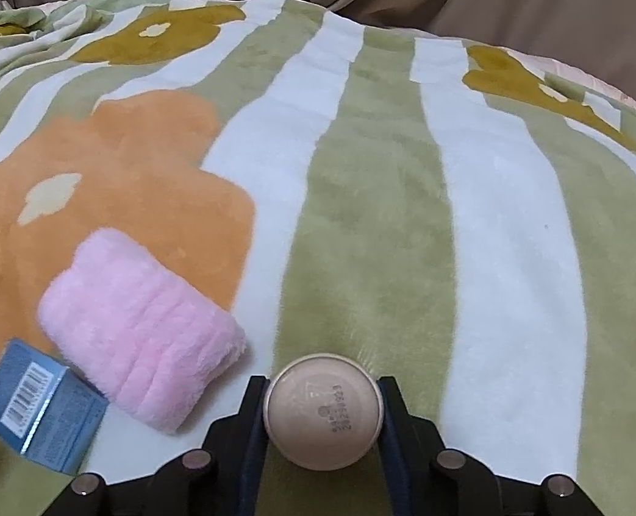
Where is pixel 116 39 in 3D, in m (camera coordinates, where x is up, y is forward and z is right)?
(0.342, 0.440, -0.304)

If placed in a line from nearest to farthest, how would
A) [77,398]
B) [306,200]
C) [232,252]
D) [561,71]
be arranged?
[77,398], [232,252], [306,200], [561,71]

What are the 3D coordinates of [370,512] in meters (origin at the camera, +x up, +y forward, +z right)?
(-0.087, 0.107, 0.018)

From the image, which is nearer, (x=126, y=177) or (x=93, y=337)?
(x=93, y=337)

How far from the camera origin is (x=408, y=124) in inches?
9.70

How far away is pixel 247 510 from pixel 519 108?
1.099ft

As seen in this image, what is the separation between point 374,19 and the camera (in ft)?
2.056

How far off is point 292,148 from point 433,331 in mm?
134

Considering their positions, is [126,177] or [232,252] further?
[126,177]

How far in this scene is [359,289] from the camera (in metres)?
0.147

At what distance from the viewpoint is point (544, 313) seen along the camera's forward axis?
0.459ft

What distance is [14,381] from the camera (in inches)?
3.84

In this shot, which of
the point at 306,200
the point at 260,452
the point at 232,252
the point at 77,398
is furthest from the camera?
the point at 306,200

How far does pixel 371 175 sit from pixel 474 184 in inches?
2.11

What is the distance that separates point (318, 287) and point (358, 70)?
0.979ft

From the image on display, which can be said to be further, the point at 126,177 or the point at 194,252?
the point at 126,177

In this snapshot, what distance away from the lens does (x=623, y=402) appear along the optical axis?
0.119m

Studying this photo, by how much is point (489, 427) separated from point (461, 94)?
29.3 cm

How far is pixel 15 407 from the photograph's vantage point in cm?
9.1

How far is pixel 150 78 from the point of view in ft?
1.059

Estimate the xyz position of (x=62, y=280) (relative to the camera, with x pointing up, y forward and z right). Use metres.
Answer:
(-0.006, 0.125, -0.102)

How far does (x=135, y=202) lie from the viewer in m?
0.179

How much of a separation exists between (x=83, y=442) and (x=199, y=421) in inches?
1.94
